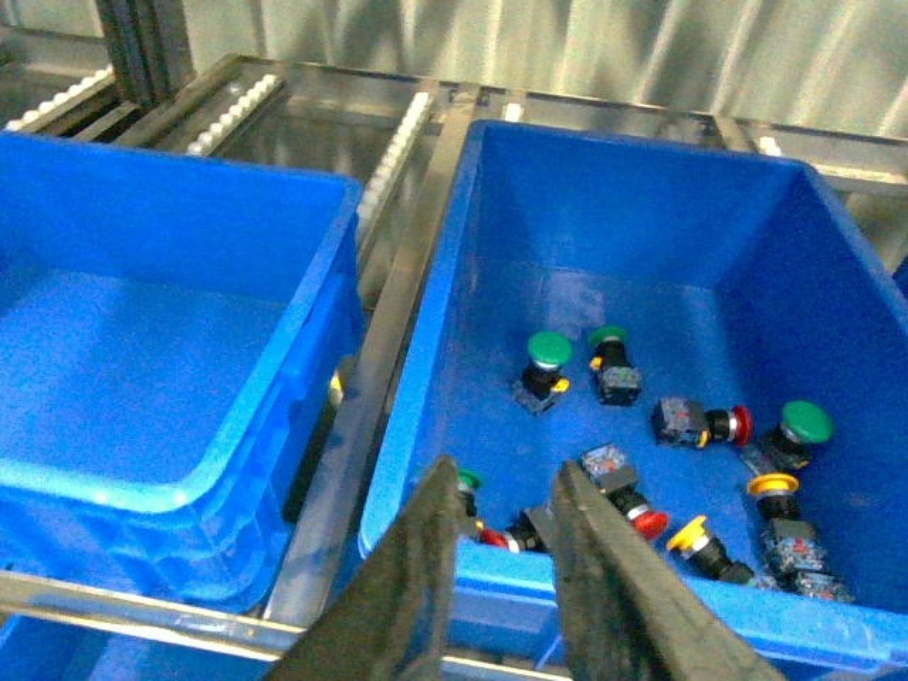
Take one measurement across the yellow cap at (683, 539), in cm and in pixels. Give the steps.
Actual size ≈ 3.5 cm
Endpoints: (672, 549), (705, 522)
Apparent size = √((705 - 672)² + (549 - 522)²) = 43 px
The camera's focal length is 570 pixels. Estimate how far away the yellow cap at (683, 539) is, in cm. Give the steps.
Distance from the camera = focal length · actual size / apparent size = 570 · 3.5 / 43 = 46.4 cm
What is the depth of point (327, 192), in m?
0.501
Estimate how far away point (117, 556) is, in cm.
32.6
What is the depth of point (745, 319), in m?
0.651
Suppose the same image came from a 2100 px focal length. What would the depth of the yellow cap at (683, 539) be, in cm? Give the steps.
Distance from the camera = focal length · actual size / apparent size = 2100 · 3.5 / 43 = 170.9 cm
